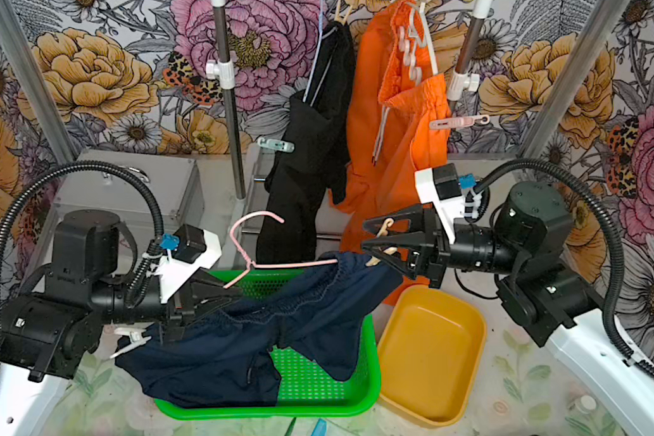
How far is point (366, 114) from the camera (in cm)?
99.8
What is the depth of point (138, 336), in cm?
62.0
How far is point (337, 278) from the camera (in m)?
0.614
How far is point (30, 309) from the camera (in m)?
0.458
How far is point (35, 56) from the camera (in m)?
1.043
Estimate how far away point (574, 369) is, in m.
0.505
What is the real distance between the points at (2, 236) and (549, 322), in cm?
55.0
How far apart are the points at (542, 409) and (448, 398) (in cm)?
16.5
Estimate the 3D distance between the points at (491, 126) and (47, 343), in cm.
111.8
